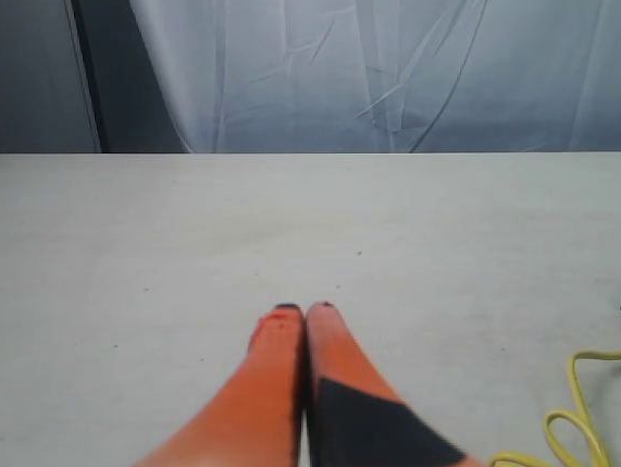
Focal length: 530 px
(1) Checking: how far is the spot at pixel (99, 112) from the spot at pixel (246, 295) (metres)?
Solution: 0.763 m
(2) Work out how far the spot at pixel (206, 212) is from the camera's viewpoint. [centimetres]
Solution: 58.4 cm
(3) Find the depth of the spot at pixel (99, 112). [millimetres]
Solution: 1064 mm
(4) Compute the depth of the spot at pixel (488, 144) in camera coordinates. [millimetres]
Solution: 803 mm
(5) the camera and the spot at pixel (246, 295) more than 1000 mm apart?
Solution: no
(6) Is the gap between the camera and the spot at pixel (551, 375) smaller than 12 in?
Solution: no
